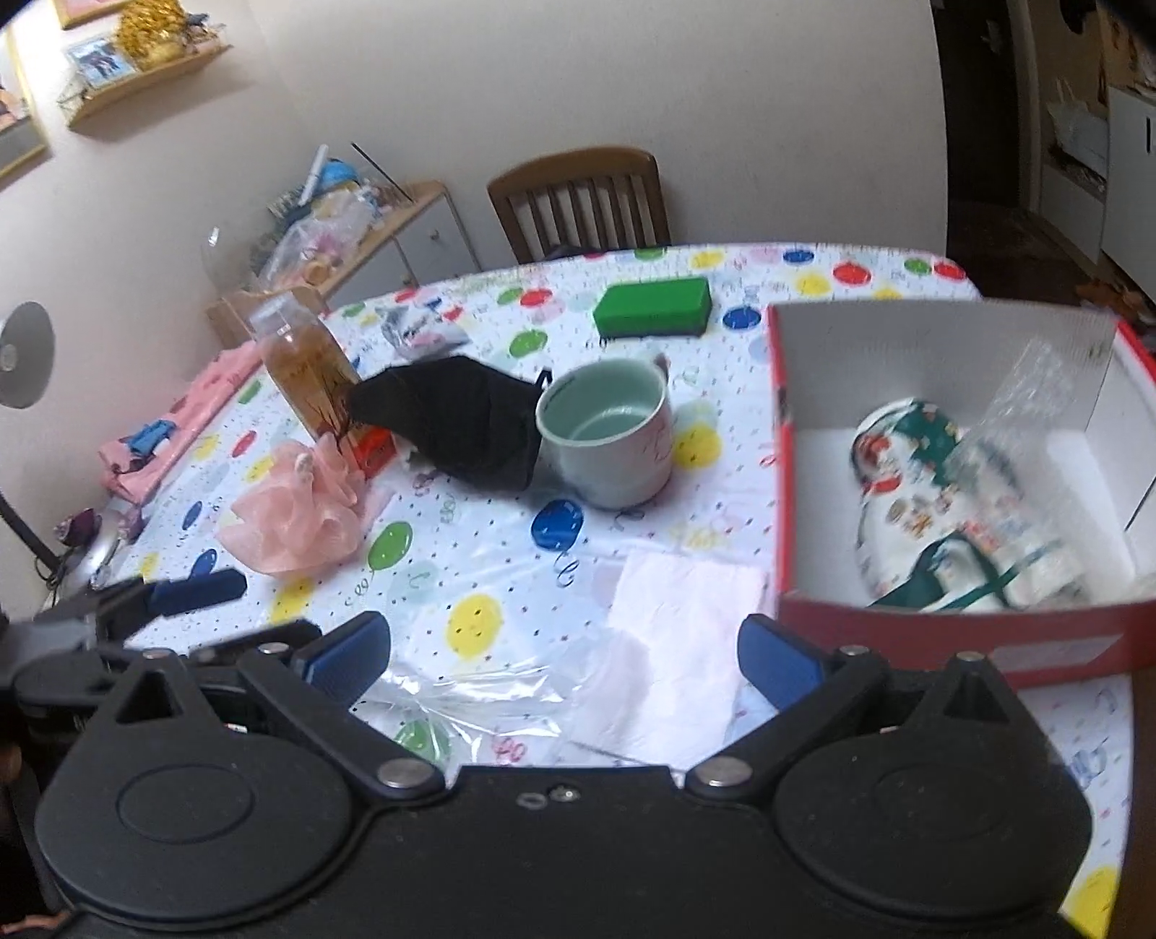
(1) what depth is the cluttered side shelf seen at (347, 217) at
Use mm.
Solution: Around 920 mm.
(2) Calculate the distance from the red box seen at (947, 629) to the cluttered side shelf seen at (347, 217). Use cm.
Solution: 113.4 cm
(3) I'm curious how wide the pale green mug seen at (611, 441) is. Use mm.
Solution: Close to 78 mm.
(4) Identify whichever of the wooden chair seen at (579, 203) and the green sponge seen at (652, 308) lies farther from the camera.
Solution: The wooden chair, I'd say.
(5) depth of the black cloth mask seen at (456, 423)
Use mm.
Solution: Its depth is about 410 mm.
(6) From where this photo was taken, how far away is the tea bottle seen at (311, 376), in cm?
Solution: 39.1 cm from the camera.
